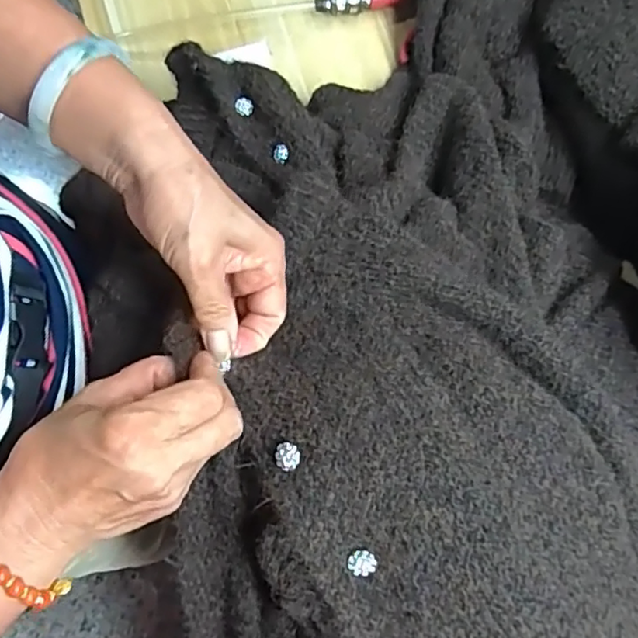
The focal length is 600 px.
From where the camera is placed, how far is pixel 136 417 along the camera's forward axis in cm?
26.7

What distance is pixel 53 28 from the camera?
0.994ft

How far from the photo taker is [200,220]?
0.300 m

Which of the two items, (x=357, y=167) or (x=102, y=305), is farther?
(x=357, y=167)

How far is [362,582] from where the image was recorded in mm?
315

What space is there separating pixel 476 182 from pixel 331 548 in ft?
0.990

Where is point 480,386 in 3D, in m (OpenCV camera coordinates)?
(0.094, 0.040, 0.346)

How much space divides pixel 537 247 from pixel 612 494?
0.638 ft

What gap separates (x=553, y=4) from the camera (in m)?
0.513

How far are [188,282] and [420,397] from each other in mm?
143

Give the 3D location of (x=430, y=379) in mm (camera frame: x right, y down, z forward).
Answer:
(65, 36, 348)

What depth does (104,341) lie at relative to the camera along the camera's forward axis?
385 mm

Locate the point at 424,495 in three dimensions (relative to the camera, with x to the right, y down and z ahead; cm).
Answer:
(5.5, 9.2, 31.0)

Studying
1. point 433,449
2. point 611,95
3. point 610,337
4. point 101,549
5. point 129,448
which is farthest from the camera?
point 101,549

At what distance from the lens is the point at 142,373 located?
31.5 cm

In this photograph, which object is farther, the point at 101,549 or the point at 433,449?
the point at 101,549

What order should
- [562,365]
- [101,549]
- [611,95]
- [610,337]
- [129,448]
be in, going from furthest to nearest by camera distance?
[101,549], [611,95], [610,337], [562,365], [129,448]

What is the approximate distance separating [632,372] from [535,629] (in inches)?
9.12

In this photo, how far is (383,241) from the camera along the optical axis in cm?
39.0

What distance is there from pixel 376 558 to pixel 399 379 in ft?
0.319

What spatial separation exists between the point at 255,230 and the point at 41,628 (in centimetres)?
116.4

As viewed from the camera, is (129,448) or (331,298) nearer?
(129,448)

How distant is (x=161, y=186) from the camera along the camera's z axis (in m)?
0.298
